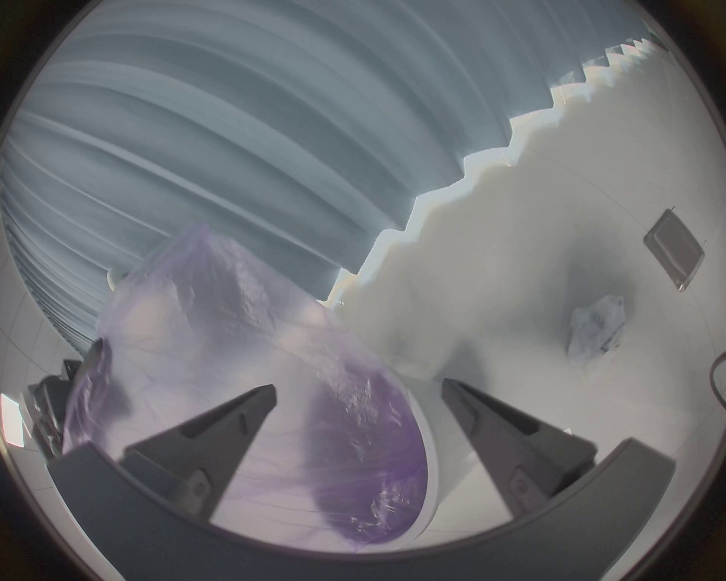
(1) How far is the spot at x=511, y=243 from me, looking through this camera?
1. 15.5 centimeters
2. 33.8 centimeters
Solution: 2
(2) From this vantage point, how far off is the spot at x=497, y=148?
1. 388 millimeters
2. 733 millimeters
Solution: 1
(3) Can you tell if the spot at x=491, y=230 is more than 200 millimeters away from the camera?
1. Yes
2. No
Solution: 1
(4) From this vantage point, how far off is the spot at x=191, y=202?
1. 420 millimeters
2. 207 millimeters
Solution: 1
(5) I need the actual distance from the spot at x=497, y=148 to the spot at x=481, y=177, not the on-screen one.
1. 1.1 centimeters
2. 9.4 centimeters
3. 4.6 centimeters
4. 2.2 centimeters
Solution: 2
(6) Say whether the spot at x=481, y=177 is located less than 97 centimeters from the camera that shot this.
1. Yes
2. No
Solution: 1
